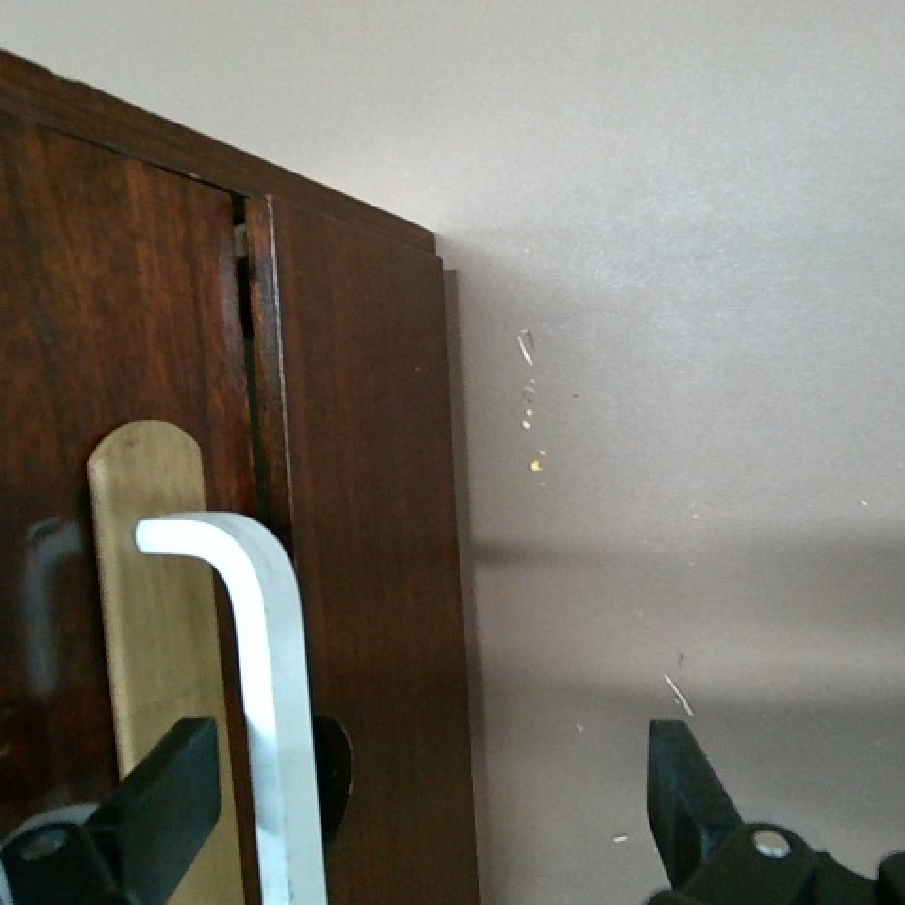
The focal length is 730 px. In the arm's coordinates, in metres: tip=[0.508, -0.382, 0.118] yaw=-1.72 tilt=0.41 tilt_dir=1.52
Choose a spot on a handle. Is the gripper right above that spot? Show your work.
Handle: at (272, 660)
Going straight down, the gripper lands at: (590, 580)
Offset right in the image ~ -0.023 m
Offset up in the image ~ 0.024 m, after correcting for the viewing angle (in raw pixels, the point is below the landing spot)
Image right, in the arm's axes = (cos(yaw), sin(yaw)) = (cos(-1.72), sin(-1.72)) = (-0.149, -0.989)
Image up, in the arm's axes = (-sin(yaw), cos(yaw)) = (0.989, -0.149)
Move = offset right * image right + offset up * image up = -0.023 * (-0.149, -0.989) + 0.024 * (0.989, -0.149) = (0.027, 0.019) m
Target = tip + move = (0.508, -0.382) + (0.027, 0.019) = (0.535, -0.363) m
Distance to move = sqrt(0.027**2 + 0.019**2) = 0.033 m
Lined up (within 0.02 m)? 0.033 >= 0.02, so no
